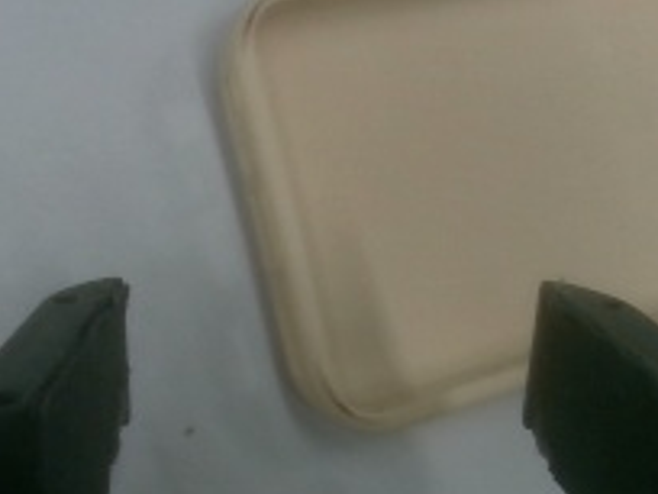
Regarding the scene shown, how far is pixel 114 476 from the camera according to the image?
0.12 metres

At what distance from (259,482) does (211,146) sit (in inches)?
2.41

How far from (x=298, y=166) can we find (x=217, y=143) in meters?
0.02

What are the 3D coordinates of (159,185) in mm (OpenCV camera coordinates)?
(-30, -11, 122)

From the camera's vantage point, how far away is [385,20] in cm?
14.0

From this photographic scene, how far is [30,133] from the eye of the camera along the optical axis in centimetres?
11.5

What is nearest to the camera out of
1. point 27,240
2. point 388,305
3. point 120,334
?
point 120,334

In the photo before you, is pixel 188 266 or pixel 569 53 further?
pixel 569 53

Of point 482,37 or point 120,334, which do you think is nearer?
point 120,334

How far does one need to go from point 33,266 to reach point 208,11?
55mm

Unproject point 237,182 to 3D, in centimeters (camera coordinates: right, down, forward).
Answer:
(-1.7, -1.2, 12.7)

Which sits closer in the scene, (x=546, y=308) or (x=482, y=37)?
(x=546, y=308)

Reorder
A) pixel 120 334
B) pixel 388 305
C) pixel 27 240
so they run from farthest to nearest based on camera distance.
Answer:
pixel 388 305 > pixel 27 240 > pixel 120 334

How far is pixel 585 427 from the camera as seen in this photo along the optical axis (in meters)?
0.09

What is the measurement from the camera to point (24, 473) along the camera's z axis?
2.45 inches

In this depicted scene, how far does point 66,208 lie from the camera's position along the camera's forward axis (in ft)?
0.38

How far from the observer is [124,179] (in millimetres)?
120

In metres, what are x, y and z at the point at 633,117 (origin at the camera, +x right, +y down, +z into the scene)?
(0.065, -0.027, 0.157)

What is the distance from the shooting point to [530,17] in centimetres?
15.1

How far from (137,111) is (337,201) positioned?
0.04 meters

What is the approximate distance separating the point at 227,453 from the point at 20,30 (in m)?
0.08

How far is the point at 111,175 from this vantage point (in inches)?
4.69

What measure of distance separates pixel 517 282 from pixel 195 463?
0.238ft
